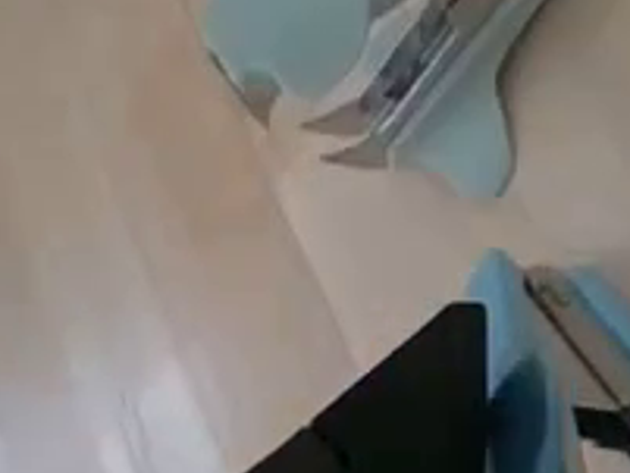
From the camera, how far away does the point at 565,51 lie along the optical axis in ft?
0.462

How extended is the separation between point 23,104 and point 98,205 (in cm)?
4.7

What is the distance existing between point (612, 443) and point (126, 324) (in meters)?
0.138

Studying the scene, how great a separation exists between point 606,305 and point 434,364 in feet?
0.183

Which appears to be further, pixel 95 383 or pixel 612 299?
pixel 95 383

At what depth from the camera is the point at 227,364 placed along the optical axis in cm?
21.0

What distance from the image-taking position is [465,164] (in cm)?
15.5

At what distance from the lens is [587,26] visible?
0.452ft

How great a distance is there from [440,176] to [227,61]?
48 mm

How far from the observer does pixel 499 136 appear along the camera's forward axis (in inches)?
5.91

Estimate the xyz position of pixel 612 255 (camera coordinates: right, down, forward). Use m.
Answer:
(0.041, 0.003, 0.136)

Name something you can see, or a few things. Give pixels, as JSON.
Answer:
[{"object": "small light-blue staple remover", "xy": [562, 443]}]

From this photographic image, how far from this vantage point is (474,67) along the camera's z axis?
5.81 inches

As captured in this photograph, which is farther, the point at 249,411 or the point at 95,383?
the point at 95,383

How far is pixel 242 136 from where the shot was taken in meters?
0.202

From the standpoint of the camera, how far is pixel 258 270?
0.200m

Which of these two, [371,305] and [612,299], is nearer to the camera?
[612,299]

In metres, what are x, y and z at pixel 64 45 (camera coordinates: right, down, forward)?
(-0.060, -0.047, 0.259)
